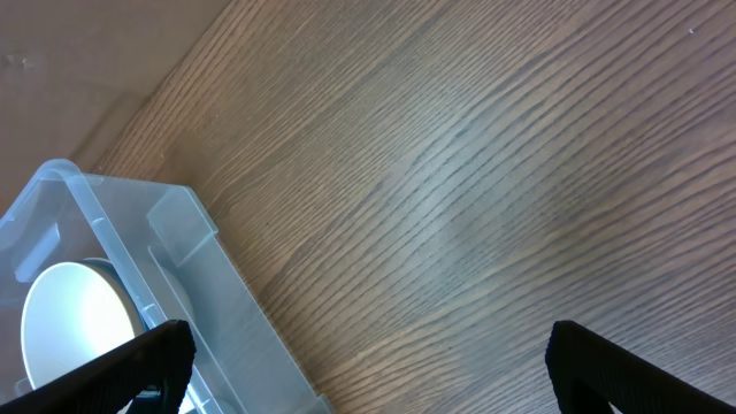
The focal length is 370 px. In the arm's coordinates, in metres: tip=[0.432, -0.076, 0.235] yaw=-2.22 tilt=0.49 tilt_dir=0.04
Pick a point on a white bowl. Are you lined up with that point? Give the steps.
White bowl: pixel (81, 321)
Spot straight below the gripper: (456, 232)
Offset right in the image ≈ -0.373 m
Offset up in the image ≈ -0.105 m
Image right, in the arm's axes = (cos(yaw), sin(yaw)) = (cos(-2.22), sin(-2.22)) = (-0.605, -0.797)
Image up, in the arm's axes = (-sin(yaw), cos(yaw)) = (0.797, -0.605)
Move = offset right × image right + offset up × image up = -0.373 × (-0.605, -0.797) + (-0.105) × (0.797, -0.605) = (0.142, 0.361) m
Goal = tip + move = (0.432, -0.076) + (0.142, 0.361) = (0.574, 0.285) m
Length of the move = √(0.142² + 0.361²) = 0.388 m
Lined up (within 0.02 m)? 0.388 ≥ 0.02, so no
